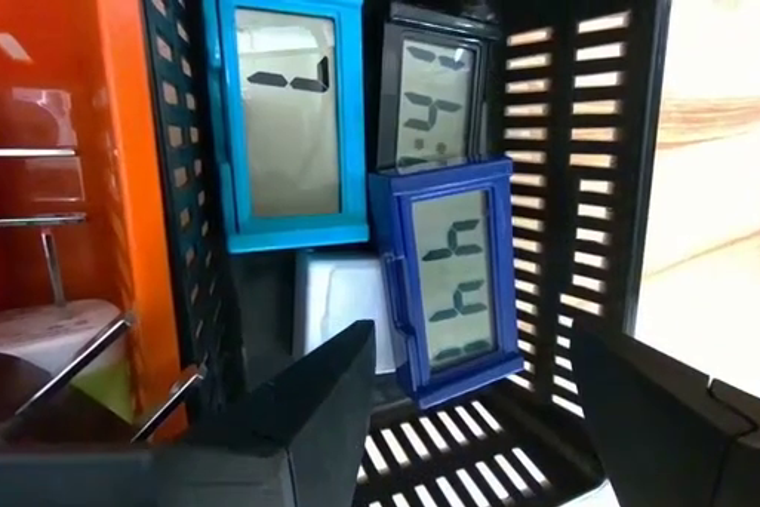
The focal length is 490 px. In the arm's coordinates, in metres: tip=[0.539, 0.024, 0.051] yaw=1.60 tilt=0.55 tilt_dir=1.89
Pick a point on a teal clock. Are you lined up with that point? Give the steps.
Teal clock: at (289, 122)
Where the gripper would land: (432, 319)
Gap right in the picture ~ -0.032 m
Gap up in the picture ~ 0.051 m
Picture right, in the arm's axes = (cos(yaw), sin(yaw)) = (cos(1.60), sin(1.60)) = (-0.029, 1.000)
Picture up, in the arm's axes = (-sin(yaw), cos(yaw)) = (-1.000, -0.029)
Move = gap right * picture right + gap up * picture up = -0.032 * (-0.029, 1.000) + 0.051 * (-1.000, -0.029) = (-0.050, -0.033) m
Target = tip + move = (0.539, 0.024) + (-0.050, -0.033) = (0.489, -0.009) m
Distance to move = sqrt((-0.050)**2 + (-0.033)**2) = 0.060 m
Lined up (within 0.02 m)? 0.060 >= 0.02, so no
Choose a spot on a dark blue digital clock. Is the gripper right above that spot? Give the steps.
Dark blue digital clock: at (445, 279)
Where the gripper would land: (432, 319)
Gap right in the picture ~ 0.004 m
Gap up in the picture ~ 0.011 m
Picture right, in the arm's axes = (cos(yaw), sin(yaw)) = (cos(1.60), sin(1.60)) = (-0.029, 1.000)
Picture up, in the arm's axes = (-sin(yaw), cos(yaw)) = (-1.000, -0.029)
Move = gap right * picture right + gap up * picture up = 0.004 * (-0.029, 1.000) + 0.011 * (-1.000, -0.029) = (-0.011, 0.004) m
Target = tip + move = (0.539, 0.024) + (-0.011, 0.004) = (0.528, 0.028) m
Distance to move = sqrt((-0.011)**2 + 0.004**2) = 0.012 m
Lined up (within 0.02 m)? 0.012 < 0.02, so yes
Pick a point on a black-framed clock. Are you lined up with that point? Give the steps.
Black-framed clock: at (428, 91)
Where the gripper would land: (432, 319)
Gap right in the picture ~ 0.008 m
Gap up in the picture ~ 0.061 m
Picture right, in the arm's axes = (cos(yaw), sin(yaw)) = (cos(1.60), sin(1.60)) = (-0.029, 1.000)
Picture up, in the arm's axes = (-sin(yaw), cos(yaw)) = (-1.000, -0.029)
Move = gap right * picture right + gap up * picture up = 0.008 * (-0.029, 1.000) + 0.061 * (-1.000, -0.029) = (-0.061, 0.006) m
Target = tip + move = (0.539, 0.024) + (-0.061, 0.006) = (0.478, 0.030) m
Distance to move = sqrt((-0.061)**2 + 0.006**2) = 0.061 m
Lined up (within 0.02 m)? 0.061 >= 0.02, so no
